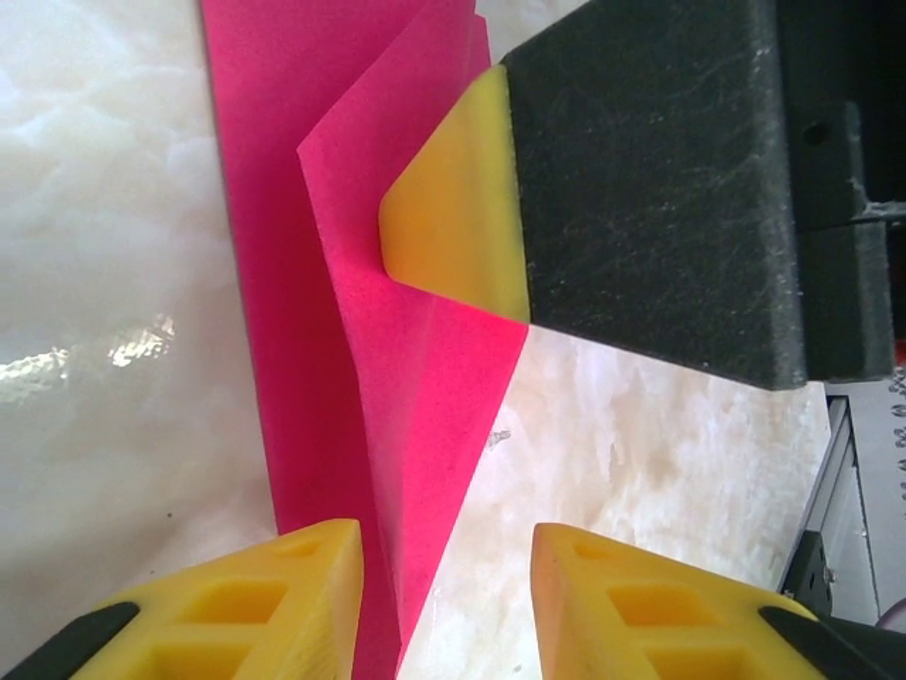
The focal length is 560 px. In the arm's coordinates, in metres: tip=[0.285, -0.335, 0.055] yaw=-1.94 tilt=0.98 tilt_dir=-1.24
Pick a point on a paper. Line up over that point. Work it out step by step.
Paper: pixel (422, 367)
Where the gripper would land: (339, 523)
Offset right in the image ≈ 0.026 m
Offset up in the image ≈ 0.033 m
Image right, in the arm's axes = (cos(yaw), sin(yaw)) = (cos(-1.94), sin(-1.94)) = (-0.361, -0.933)
Image up, in the arm's axes = (-sin(yaw), cos(yaw)) = (0.933, -0.361)
Move = offset right × image right + offset up × image up = 0.026 × (-0.361, -0.933) + 0.033 × (0.933, -0.361) = (0.021, -0.036) m
Target = tip + move = (0.285, -0.335) + (0.021, -0.036) = (0.306, -0.371) m
Length of the move = √(0.021² + (-0.036)²) = 0.042 m
Lined up before the move (within 0.02 m)? 0.042 ≥ 0.02, so no
